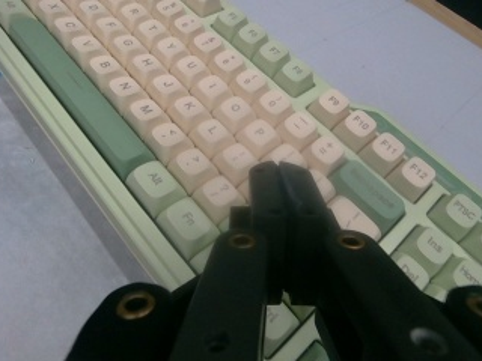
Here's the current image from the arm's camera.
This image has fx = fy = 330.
Input: What depth does the camera see the space bar at? A rough figure will do.
Output: 0.15 m, roughly.
Input: Does the space bar fit in 0.031 m of space side to side? Answer yes or no.
Output: yes
